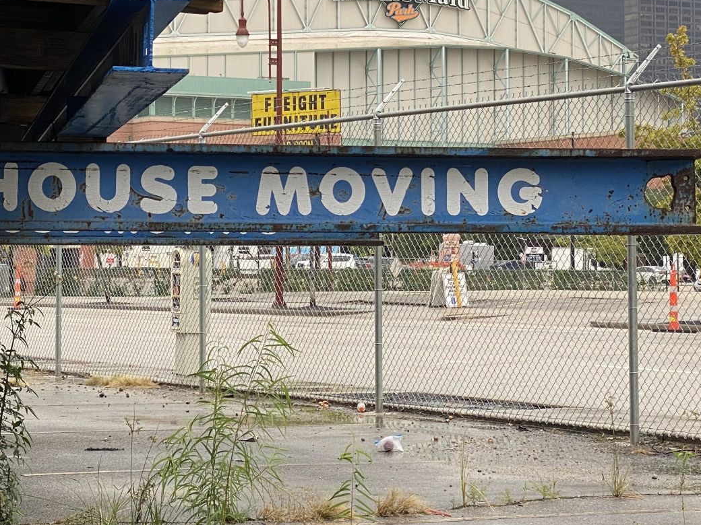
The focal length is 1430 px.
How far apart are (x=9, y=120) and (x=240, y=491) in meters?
3.44

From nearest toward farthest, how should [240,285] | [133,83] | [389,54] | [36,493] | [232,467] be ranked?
[133,83]
[232,467]
[36,493]
[240,285]
[389,54]

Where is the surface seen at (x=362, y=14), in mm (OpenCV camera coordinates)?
(647, -13160, 75600)

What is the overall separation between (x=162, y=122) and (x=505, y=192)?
51828 millimetres

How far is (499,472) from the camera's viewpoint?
10.1m

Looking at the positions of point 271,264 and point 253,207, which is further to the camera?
point 271,264

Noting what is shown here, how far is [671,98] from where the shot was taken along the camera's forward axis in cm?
2951

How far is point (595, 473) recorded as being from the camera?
1007 cm

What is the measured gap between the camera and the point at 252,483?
24.2 feet

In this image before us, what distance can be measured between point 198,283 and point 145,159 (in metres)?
10.8

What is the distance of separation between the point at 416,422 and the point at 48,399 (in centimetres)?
431

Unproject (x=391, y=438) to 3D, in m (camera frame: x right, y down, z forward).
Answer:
(0.31, 1.36, 11.30)

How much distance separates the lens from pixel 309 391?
628 inches

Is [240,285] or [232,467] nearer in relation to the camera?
[232,467]

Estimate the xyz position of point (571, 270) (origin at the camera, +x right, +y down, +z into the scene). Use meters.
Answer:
(2.05, 0.07, 13.63)

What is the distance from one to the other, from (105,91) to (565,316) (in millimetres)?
8767

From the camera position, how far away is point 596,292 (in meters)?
13.6

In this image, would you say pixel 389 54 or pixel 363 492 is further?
pixel 389 54

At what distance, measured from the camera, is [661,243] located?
14.6 m

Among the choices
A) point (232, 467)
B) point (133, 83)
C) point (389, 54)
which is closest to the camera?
point (133, 83)

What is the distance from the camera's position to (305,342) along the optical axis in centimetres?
2067

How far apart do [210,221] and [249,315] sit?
19.5 meters

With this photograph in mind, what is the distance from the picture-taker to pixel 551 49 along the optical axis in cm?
8026
